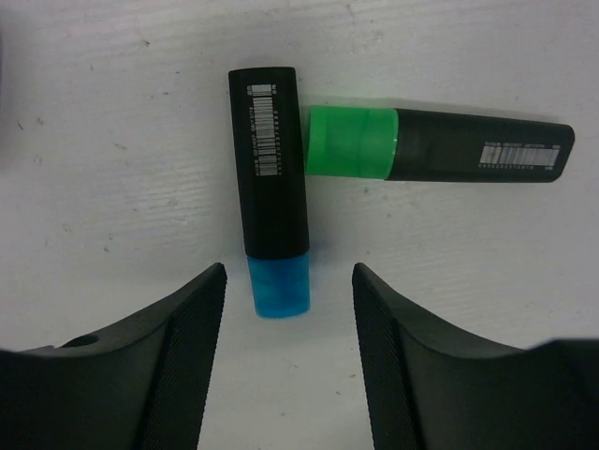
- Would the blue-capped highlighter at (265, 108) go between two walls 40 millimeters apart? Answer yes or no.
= Yes
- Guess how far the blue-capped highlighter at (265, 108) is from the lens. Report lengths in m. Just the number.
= 0.127
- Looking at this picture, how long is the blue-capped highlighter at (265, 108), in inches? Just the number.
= 4.0
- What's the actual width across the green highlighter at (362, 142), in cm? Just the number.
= 2.5
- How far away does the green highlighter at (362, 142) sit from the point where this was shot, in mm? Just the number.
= 131
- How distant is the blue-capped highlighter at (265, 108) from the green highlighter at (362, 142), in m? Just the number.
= 0.037
